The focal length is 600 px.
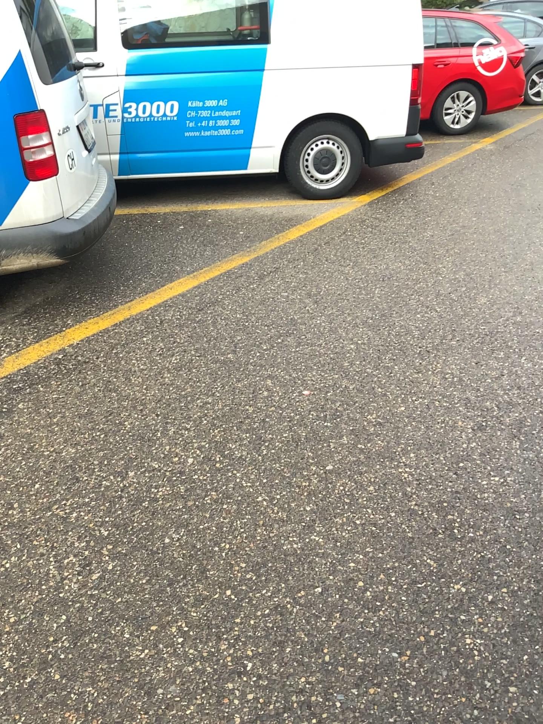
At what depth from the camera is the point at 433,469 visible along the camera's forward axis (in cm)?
221

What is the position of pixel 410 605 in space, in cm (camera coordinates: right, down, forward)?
(40, 71, 170)

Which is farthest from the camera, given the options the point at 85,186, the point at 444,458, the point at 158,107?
the point at 158,107

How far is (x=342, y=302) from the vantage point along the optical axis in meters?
3.47

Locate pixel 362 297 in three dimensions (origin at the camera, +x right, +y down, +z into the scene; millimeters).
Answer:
(539, -336, 3533)

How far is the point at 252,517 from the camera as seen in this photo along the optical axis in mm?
2006

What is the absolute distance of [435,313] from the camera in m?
3.33

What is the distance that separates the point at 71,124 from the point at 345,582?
250 centimetres

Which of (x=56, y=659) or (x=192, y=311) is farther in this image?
(x=192, y=311)

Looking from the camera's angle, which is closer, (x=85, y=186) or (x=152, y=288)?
(x=85, y=186)

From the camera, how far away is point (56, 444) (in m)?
2.37

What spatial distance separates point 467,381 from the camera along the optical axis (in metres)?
2.72

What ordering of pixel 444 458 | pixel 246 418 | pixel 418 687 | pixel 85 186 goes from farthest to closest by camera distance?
pixel 85 186, pixel 246 418, pixel 444 458, pixel 418 687

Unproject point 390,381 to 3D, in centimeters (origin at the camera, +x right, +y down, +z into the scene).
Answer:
(55, 13, 275)

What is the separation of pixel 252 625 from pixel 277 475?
621 millimetres

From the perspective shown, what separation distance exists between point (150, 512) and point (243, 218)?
3.26 m

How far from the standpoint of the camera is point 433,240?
4.33 meters

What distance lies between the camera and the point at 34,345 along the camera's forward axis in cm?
308

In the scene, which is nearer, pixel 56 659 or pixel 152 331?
pixel 56 659

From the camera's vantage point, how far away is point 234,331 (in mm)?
3189

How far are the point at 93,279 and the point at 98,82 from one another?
183cm

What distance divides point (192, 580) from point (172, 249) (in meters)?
2.88

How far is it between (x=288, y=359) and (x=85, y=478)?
3.76 feet
